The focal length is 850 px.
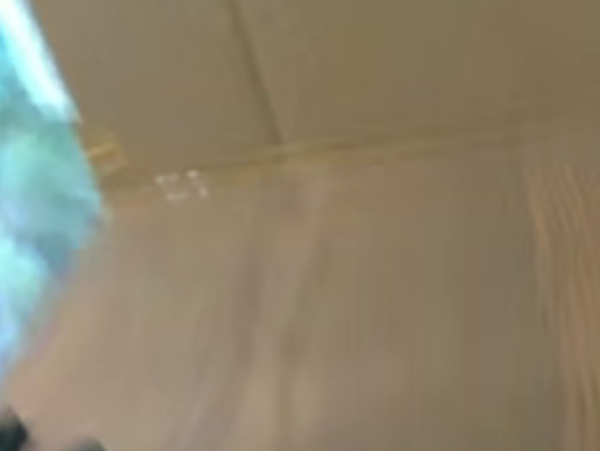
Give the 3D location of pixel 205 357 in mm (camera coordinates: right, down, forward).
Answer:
(-68, 102, 690)

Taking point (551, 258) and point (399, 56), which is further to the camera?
point (399, 56)

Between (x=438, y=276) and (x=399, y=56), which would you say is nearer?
(x=438, y=276)

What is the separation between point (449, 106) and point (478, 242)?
208 millimetres

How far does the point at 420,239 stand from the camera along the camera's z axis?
2.406 feet

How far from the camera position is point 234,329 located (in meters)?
0.71

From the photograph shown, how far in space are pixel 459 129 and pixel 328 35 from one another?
16.3 cm

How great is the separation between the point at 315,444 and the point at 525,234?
9.94 inches

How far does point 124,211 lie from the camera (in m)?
0.95

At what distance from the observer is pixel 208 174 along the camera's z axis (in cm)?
95.9

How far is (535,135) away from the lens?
0.82 m

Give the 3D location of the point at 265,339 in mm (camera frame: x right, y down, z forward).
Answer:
(-22, 88, 684)

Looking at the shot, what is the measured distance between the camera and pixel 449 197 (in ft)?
2.55

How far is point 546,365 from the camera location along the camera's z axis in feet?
1.83

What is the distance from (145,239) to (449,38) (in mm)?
357

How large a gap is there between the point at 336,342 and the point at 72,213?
0.47 m

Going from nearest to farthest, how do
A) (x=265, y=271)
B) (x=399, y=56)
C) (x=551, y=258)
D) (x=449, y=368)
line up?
(x=449, y=368) < (x=551, y=258) < (x=265, y=271) < (x=399, y=56)

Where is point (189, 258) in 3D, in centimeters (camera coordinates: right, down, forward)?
(-9.5, 3.0, 82.7)

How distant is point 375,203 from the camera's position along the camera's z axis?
0.81 metres

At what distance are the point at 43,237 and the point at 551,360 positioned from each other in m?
0.67

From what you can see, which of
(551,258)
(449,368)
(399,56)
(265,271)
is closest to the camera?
(449,368)

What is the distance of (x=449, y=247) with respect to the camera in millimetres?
709
